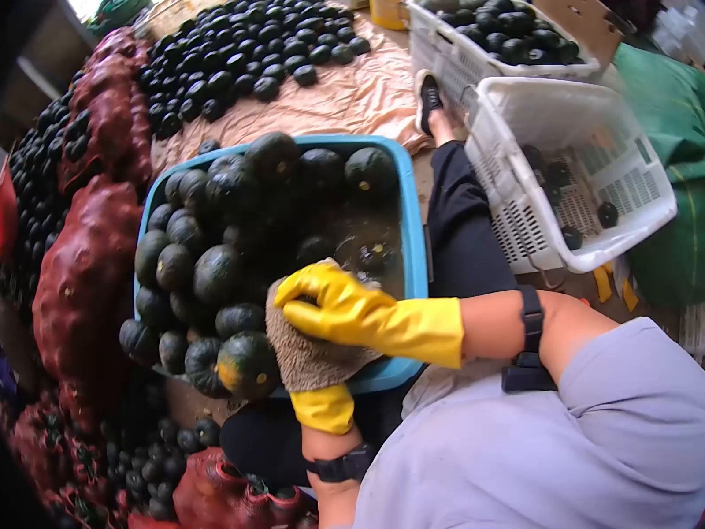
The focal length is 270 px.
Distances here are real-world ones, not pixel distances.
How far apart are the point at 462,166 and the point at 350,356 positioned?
0.53 m

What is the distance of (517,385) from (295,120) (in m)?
0.95

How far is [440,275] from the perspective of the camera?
1.722 ft

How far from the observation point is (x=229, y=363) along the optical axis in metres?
0.31

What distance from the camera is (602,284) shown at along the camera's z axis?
2.128 feet

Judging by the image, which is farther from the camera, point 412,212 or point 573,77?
point 573,77

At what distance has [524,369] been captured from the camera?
244 millimetres

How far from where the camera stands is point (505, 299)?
0.865 feet

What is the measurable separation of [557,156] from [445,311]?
92.3cm

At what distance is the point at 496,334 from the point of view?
9.97 inches

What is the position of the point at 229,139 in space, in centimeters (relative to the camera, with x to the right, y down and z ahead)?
(-46.4, -45.3, 85.1)

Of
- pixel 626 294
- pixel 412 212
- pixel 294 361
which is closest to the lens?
pixel 294 361

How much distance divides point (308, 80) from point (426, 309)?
3.195 feet

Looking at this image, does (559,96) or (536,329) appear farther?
(559,96)

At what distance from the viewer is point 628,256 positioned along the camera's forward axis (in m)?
0.64

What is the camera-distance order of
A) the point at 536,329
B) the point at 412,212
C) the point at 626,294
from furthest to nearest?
the point at 626,294
the point at 412,212
the point at 536,329

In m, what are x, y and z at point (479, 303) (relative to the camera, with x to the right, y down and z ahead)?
(0.139, 0.044, 0.274)

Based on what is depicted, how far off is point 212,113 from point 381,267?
93.3cm

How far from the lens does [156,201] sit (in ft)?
1.60

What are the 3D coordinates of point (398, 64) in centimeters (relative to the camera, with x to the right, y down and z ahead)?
(15.9, -78.3, 83.6)

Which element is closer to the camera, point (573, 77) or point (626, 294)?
point (573, 77)

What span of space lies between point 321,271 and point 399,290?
0.23 metres

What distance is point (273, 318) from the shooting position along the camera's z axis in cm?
35.1
